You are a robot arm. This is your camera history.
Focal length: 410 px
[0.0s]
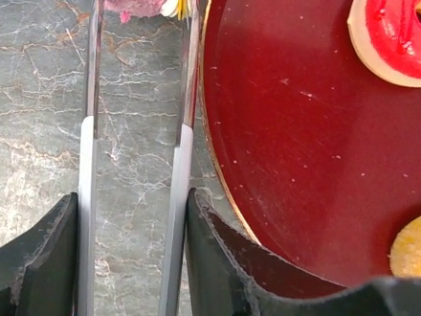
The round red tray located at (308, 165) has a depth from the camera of 24 cm.
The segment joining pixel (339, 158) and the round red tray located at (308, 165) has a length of 2 cm.
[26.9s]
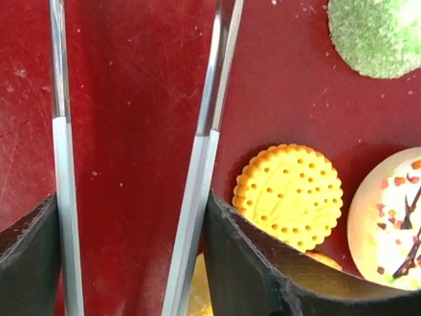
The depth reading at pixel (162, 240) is 18 cm.
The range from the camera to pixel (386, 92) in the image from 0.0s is 25 cm.
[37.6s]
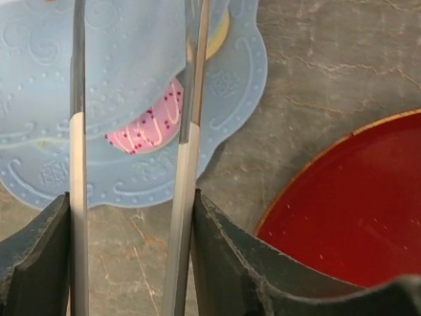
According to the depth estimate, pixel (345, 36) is 33 cm from the camera.
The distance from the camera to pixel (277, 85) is 33 cm.
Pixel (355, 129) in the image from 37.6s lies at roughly 32 cm from the camera.
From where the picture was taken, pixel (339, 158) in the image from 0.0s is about 25 cm away.
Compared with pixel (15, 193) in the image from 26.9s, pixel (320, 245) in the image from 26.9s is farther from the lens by 4 cm.
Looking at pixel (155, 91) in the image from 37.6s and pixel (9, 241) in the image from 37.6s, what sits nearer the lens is pixel (9, 241) in the image from 37.6s.
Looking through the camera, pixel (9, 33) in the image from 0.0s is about 23 cm away.
